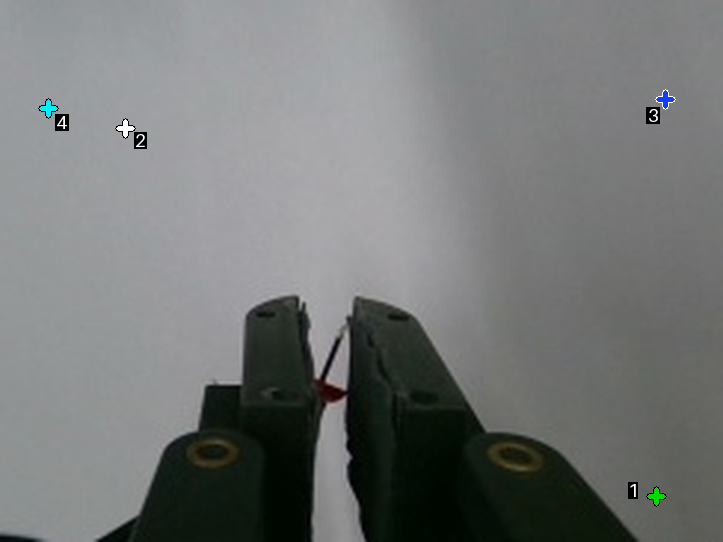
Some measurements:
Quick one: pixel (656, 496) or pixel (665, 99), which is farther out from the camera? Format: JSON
{"estimate": "pixel (665, 99)"}

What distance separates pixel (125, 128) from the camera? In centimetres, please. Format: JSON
{"estimate_cm": 16.1}

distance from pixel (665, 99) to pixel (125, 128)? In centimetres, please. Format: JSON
{"estimate_cm": 13.0}

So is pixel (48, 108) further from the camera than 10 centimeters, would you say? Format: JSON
{"estimate": true}

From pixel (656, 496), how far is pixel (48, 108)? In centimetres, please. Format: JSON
{"estimate_cm": 16.7}

